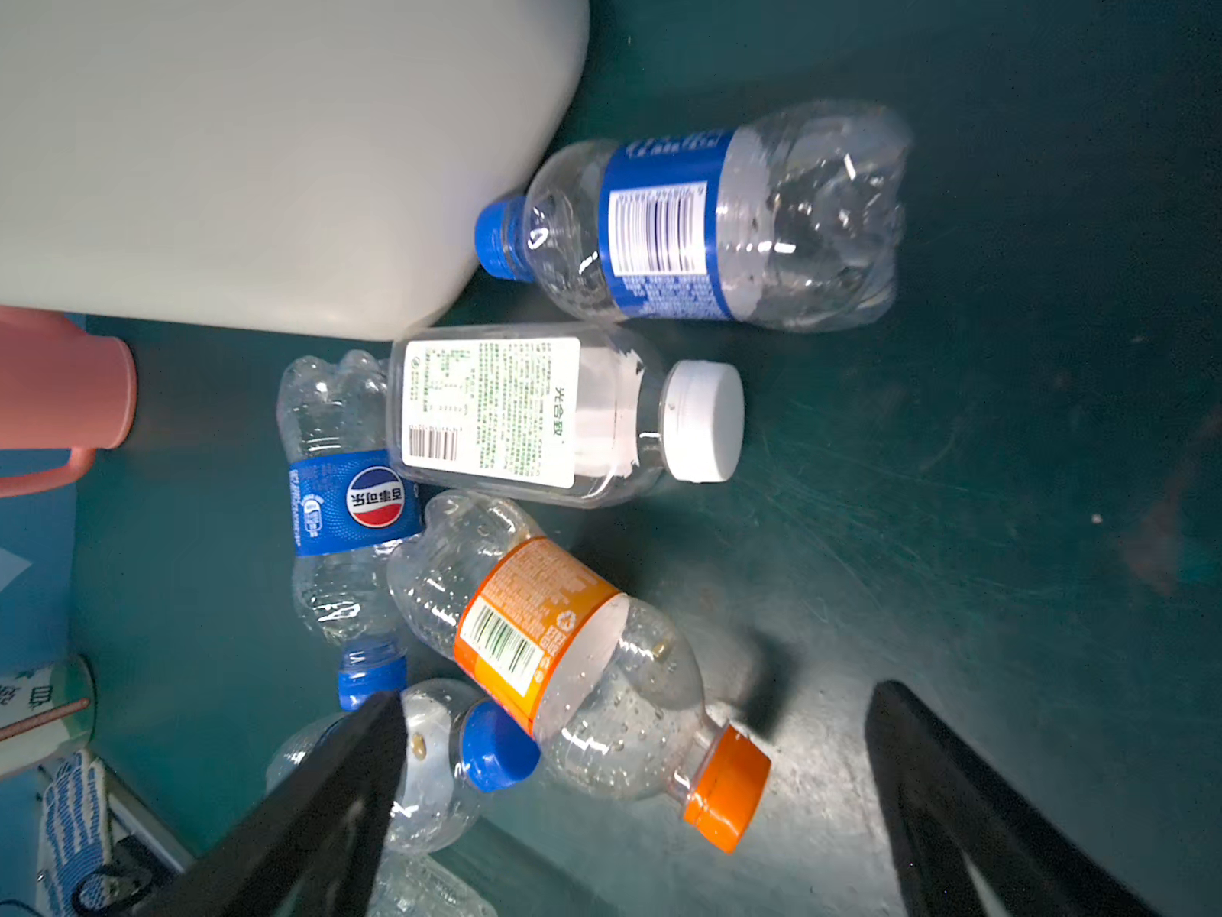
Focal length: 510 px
* **the pink watering can distance from viewpoint (centimeters):** 40.4
* **the orange cap distance from viewpoint (centimeters):** 15.7
* **the blue-labelled bottle seen at (748, 224) distance from viewpoint (centimeters):** 14.5
* **the white-labelled bottle seen at (530, 412) distance from viewpoint (centimeters):** 20.1
* **object width the orange cap (centimeters):** 1.8
